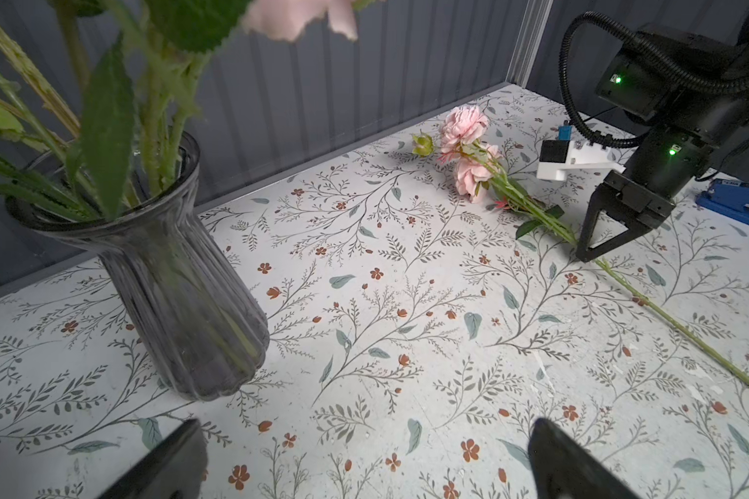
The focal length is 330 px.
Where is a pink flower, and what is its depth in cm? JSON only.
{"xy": [465, 122], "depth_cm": 46.5}
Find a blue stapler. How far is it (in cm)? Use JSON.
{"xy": [735, 199], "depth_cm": 48.2}
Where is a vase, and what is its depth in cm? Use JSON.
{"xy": [222, 344], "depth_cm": 25.8}
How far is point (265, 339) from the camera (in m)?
0.329
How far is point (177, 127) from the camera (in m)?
0.155
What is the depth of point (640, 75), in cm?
32.4
